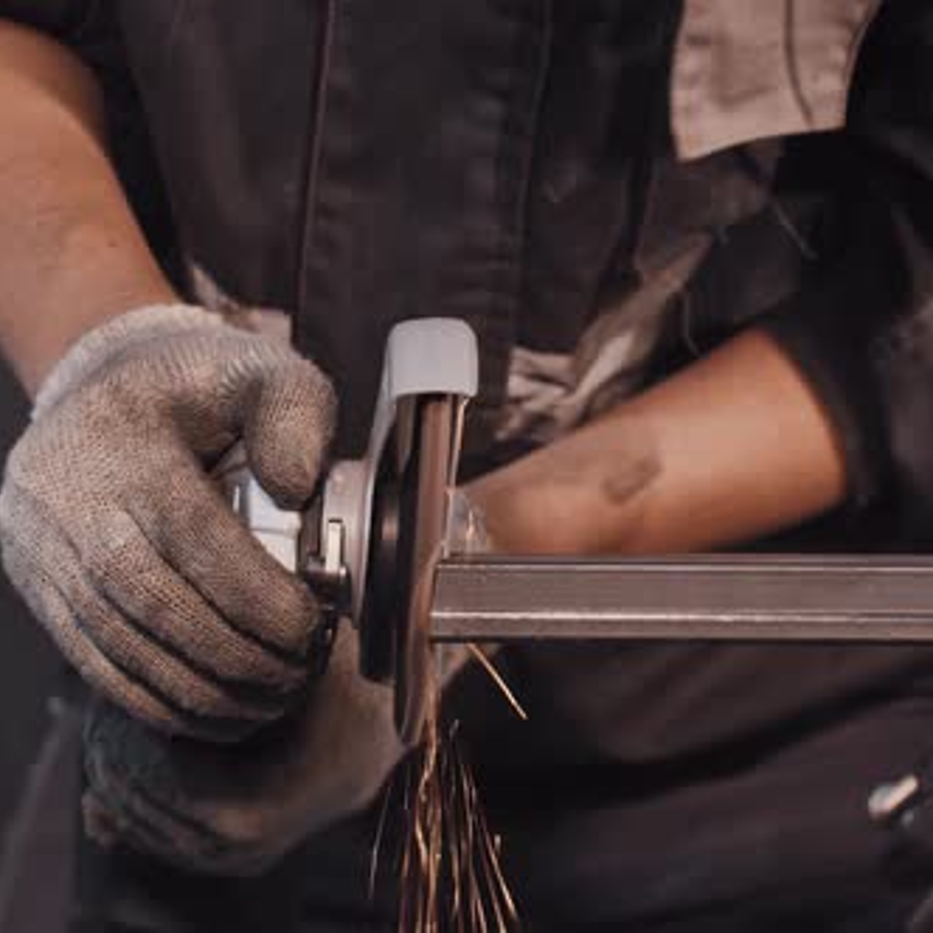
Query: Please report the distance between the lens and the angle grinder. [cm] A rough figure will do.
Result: 94
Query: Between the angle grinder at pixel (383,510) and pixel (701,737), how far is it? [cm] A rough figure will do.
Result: 37
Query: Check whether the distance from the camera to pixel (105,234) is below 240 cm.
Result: Yes.
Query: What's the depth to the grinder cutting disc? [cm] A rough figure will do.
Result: 91
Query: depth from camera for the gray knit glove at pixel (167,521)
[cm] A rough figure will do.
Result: 99
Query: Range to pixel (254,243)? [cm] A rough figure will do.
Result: 122
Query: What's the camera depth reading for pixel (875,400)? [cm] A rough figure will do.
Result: 125
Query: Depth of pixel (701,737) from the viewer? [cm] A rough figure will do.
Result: 127
